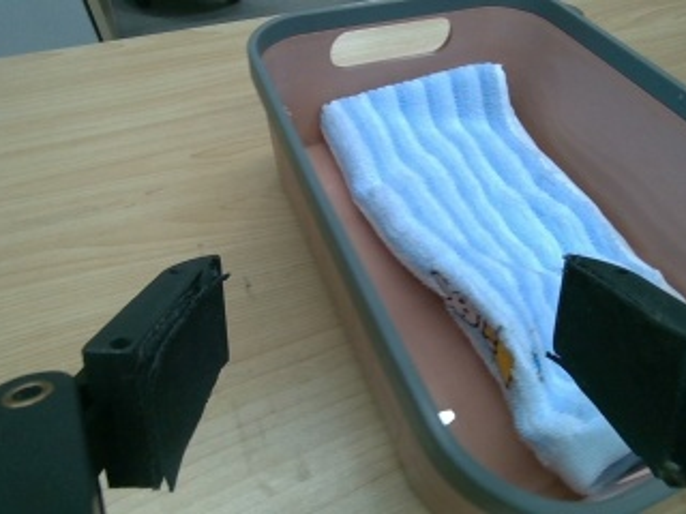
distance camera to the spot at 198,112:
35.0cm
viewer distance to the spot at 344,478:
19.5cm
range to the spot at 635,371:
7.8cm
